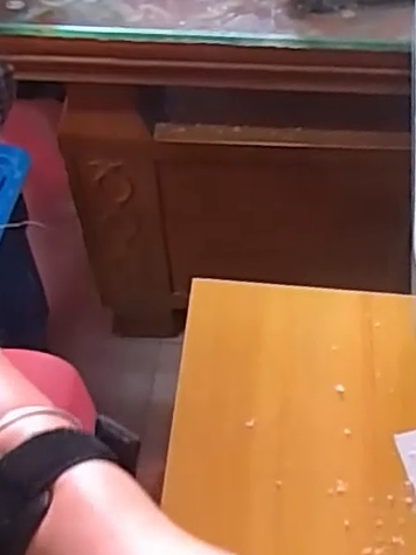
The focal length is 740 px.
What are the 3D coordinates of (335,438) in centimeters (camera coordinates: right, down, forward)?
(6.8, 8.4, 39.5)

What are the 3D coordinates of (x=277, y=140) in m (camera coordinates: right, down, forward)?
(0.064, -0.126, 0.661)

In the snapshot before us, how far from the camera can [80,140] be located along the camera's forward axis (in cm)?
66.4

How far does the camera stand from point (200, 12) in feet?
1.751

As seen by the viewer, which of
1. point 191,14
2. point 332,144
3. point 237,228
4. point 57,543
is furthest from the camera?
point 237,228

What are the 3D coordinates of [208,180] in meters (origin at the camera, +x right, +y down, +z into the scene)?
(0.001, -0.097, 0.722)

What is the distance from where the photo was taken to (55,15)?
1.760ft

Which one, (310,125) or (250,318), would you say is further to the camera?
(310,125)

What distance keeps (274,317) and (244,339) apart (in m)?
0.023

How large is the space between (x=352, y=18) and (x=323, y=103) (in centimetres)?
12.4

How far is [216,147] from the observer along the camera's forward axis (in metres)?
0.671

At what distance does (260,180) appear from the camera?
0.715 m

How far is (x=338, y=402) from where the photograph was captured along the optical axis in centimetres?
40.6

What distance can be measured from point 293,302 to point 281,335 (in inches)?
0.96

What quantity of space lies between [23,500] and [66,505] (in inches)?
0.69

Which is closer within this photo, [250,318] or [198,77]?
[250,318]

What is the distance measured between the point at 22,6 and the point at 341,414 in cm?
37.3

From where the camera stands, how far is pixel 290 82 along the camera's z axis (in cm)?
56.2

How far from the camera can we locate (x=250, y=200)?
75.0cm

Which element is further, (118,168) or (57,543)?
(118,168)

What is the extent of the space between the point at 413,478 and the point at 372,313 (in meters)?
0.094

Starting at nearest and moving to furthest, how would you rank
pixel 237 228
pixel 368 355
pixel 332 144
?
pixel 368 355, pixel 332 144, pixel 237 228

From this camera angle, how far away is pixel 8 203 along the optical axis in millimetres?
789
